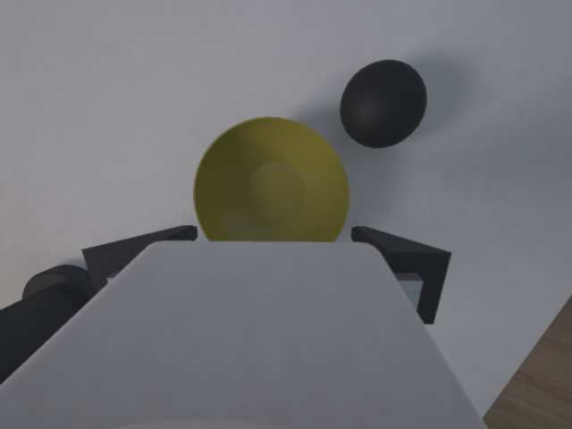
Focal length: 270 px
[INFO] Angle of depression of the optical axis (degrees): 78
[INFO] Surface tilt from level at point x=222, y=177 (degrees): 47
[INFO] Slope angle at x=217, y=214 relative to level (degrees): 53
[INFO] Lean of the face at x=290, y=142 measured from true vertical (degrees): 42
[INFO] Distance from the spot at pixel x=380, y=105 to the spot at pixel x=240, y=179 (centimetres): 14
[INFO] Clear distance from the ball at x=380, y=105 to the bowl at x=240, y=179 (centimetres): 2
